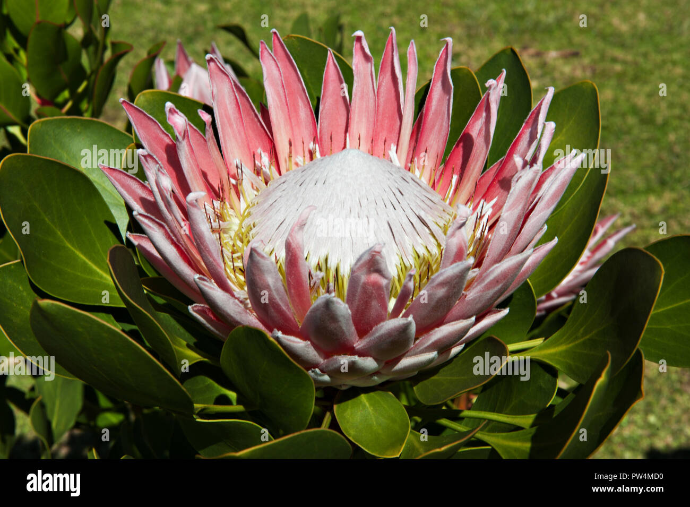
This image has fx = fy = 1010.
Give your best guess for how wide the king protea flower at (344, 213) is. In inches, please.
6.9 inches wide.
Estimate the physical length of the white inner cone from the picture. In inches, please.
I make the white inner cone about 3.2 inches.
